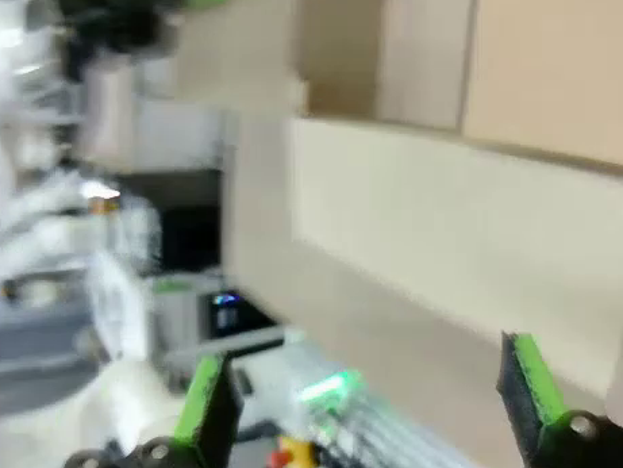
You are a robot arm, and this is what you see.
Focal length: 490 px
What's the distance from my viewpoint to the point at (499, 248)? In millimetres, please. around 290 mm
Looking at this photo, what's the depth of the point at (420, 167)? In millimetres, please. around 340 mm
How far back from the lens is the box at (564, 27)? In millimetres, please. around 227 mm
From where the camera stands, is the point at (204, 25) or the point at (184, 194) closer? the point at (204, 25)
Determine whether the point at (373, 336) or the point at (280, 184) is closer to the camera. the point at (373, 336)
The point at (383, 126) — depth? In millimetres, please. around 386 mm
